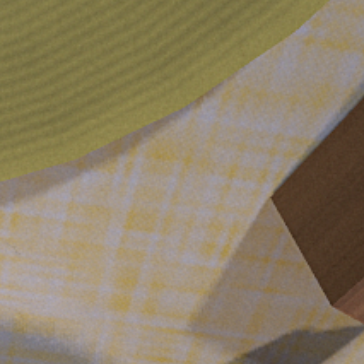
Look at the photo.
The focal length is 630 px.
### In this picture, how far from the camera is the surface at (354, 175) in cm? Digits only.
12.8

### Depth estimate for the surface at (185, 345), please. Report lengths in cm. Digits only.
16.7

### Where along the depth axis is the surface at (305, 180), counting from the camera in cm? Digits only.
13.9

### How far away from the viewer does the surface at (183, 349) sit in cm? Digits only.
16.7

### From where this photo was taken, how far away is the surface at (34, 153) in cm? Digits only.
11.2

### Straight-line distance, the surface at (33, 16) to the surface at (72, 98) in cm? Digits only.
1.5

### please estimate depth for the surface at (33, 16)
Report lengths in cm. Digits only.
10.5

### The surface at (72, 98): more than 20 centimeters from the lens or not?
no

